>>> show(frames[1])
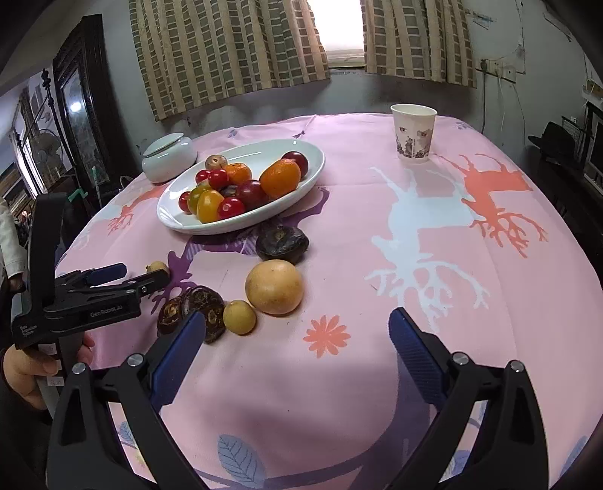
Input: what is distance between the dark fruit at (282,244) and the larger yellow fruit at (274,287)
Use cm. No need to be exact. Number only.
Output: 5
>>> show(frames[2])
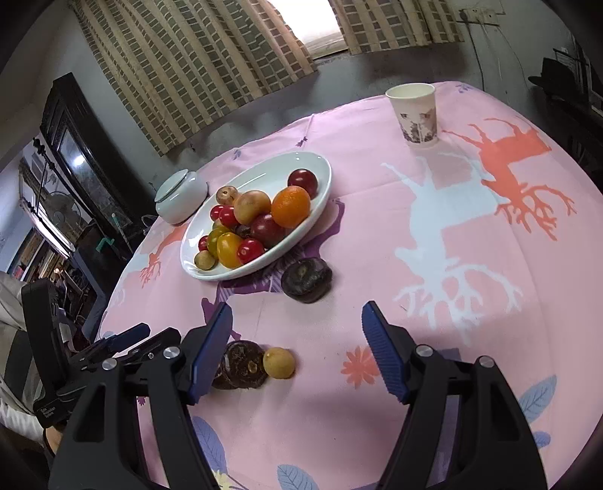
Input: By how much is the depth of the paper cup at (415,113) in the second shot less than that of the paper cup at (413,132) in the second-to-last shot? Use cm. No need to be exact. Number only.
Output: 4
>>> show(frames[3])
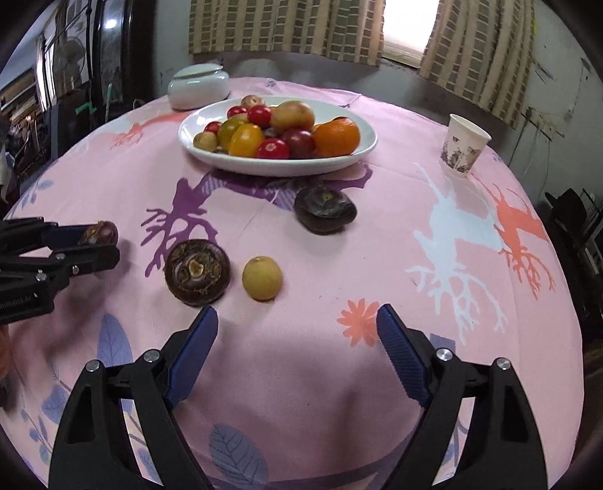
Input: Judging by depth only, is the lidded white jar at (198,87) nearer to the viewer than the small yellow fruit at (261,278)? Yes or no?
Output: no
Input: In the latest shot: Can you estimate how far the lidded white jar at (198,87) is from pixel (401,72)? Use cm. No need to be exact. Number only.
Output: 82
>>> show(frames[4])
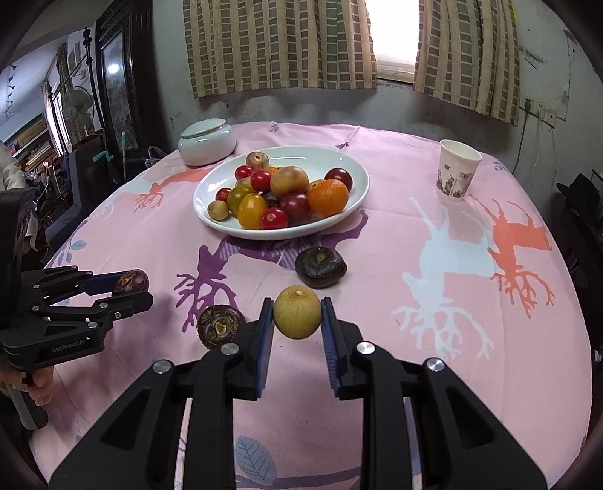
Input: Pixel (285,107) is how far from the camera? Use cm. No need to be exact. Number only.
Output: 98
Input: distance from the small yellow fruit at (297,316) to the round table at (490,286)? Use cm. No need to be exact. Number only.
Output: 22
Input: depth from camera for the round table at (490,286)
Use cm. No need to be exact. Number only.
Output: 19
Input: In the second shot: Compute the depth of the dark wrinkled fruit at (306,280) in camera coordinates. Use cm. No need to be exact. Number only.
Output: 20
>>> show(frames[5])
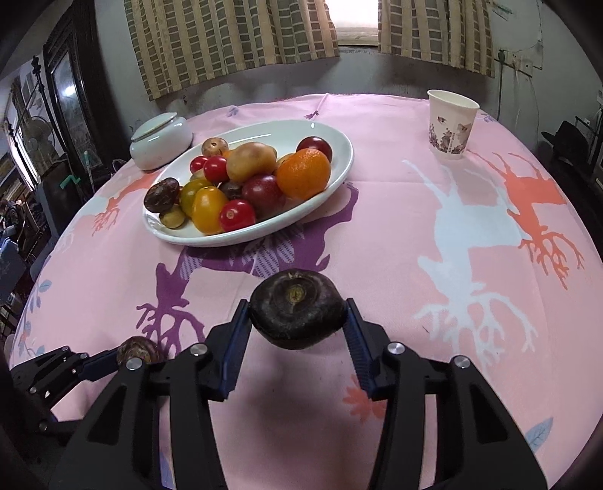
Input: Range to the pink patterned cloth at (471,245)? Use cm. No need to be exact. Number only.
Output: 16
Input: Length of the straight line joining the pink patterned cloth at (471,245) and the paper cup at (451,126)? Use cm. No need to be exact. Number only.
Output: 16
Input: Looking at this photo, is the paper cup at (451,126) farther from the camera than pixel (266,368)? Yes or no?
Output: yes
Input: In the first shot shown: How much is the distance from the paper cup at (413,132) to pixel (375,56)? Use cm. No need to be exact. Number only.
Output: 64
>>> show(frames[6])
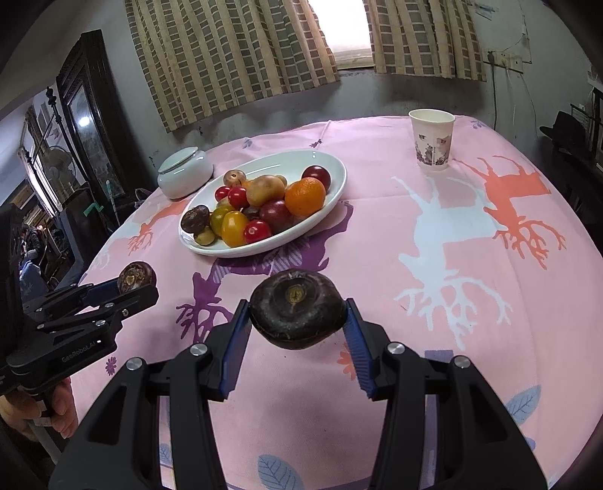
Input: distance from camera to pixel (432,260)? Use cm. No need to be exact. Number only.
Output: 19
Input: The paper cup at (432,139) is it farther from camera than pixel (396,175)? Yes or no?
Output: no
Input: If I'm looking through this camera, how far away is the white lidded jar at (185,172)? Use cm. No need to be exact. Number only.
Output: 44
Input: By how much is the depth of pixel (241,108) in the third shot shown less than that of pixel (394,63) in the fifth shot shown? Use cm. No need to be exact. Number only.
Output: 35
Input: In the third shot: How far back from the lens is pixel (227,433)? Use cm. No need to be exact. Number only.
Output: 9
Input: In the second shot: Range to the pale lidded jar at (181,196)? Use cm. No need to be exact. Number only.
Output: 45
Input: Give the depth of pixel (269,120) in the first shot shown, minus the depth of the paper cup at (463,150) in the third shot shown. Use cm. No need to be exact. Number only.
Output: 73
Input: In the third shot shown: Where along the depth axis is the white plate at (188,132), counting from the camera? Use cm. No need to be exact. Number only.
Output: 24
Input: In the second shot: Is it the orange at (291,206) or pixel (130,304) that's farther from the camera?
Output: pixel (130,304)
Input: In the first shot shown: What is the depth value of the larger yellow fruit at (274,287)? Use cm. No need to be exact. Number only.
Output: 17
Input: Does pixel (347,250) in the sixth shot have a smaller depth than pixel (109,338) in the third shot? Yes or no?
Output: no
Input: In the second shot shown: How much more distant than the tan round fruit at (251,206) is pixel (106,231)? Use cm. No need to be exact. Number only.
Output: 109
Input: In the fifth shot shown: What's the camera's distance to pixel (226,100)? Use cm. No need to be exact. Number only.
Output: 89
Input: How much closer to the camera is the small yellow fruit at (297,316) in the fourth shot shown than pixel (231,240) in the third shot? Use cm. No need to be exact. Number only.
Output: 6
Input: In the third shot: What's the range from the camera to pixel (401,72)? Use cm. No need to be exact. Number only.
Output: 68
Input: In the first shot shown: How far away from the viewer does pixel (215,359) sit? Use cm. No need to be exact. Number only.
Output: 16
